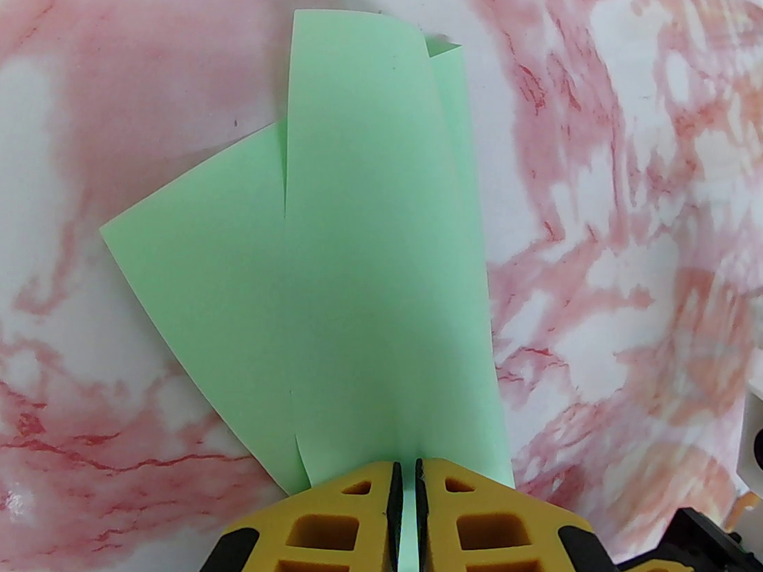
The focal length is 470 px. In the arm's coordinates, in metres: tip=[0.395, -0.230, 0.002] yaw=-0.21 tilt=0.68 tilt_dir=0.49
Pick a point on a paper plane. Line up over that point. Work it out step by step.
Paper plane: at (361, 278)
Spot straight below the gripper: (379, 461)
Error right in the image: about -0.007 m
Error up in the image: about 0.041 m
Image right, in the arm's axes = (cos(yaw), sin(yaw)) = (cos(-0.21), sin(-0.21)) = (0.978, -0.208)
Image up, in the arm's axes = (-sin(yaw), cos(yaw)) = (0.208, 0.978)
Move = error right * image right + error up * image up = -0.007 * (0.978, -0.208) + 0.041 * (0.208, 0.978) = (0.002, 0.042) m
Target = tip + move = (0.395, -0.230) + (0.002, 0.042) = (0.397, -0.188) m
Length of the move = sqrt(0.002^2 + 0.042^2) = 0.042 m
Already lined up (within 0.02 m)? 0.042 >= 0.02, so no
